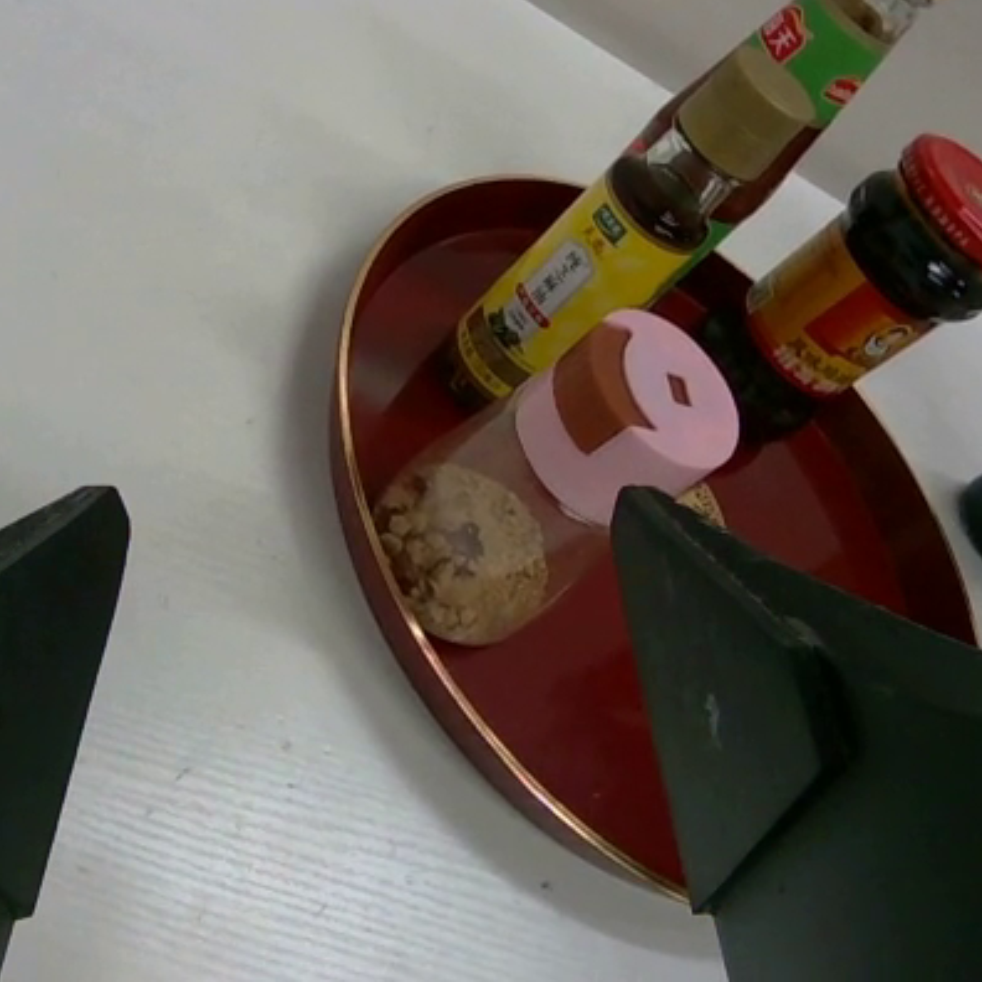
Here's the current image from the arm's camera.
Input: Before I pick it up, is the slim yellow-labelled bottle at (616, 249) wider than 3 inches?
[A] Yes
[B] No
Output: [B]
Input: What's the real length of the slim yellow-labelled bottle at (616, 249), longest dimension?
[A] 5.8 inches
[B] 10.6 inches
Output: [A]
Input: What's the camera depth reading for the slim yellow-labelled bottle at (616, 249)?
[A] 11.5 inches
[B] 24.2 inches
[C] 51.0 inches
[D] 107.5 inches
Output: [A]
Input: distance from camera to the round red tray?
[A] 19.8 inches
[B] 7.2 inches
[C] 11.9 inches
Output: [C]
